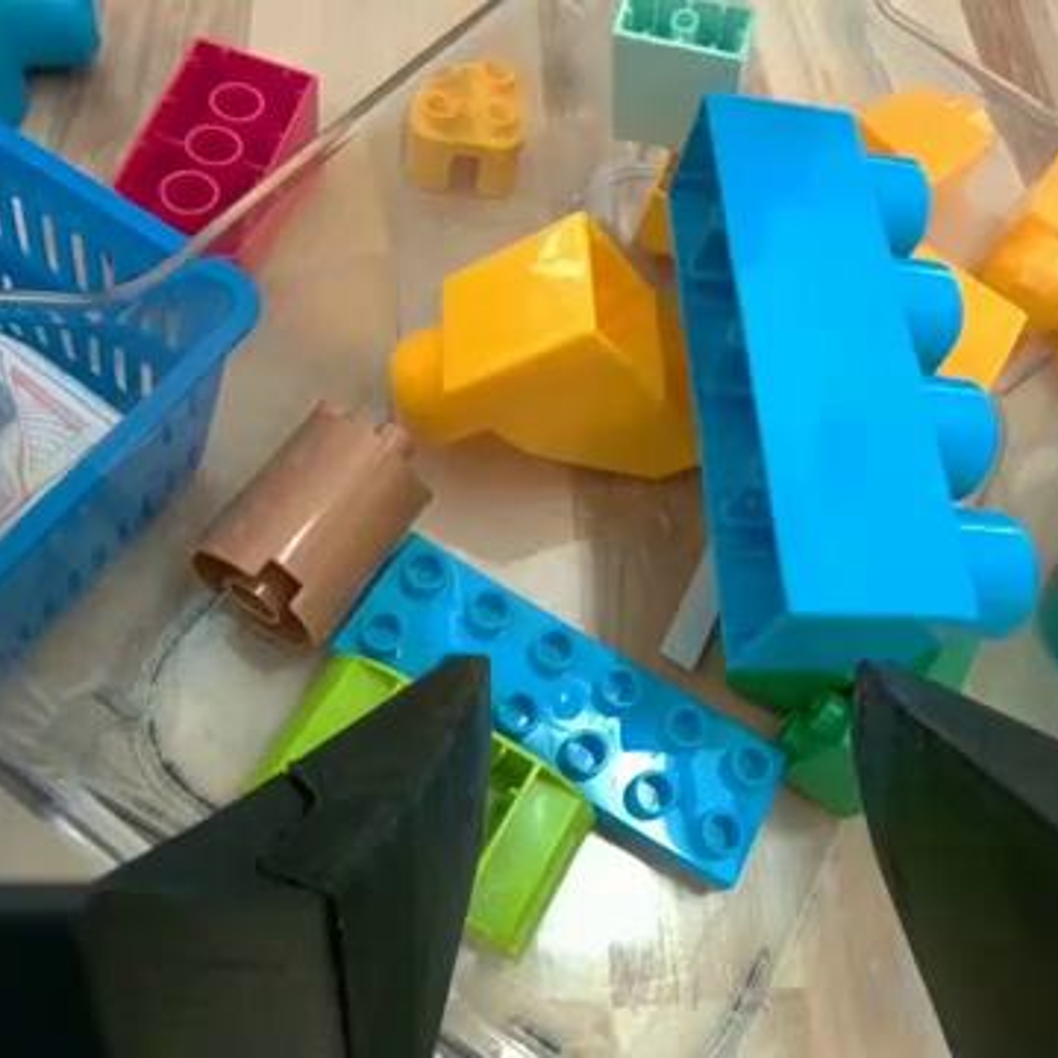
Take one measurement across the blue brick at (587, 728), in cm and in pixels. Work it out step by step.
Real size: about 9.5 cm
Endpoints: (366, 597), (756, 828)
Apparent size = sqrt((756 - 366)^2 + (828 - 597)^2) = 453 px
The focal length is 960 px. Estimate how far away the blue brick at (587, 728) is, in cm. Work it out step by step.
Distance from the camera = focal length * real size / apparent size = 960 * 9.5 / 453 = 20.1 cm
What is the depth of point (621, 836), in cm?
20.6
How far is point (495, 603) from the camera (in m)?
0.21
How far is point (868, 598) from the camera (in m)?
0.17
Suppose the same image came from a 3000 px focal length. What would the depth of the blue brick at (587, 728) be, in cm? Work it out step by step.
Distance from the camera = focal length * real size / apparent size = 3000 * 9.5 / 453 = 62.9 cm
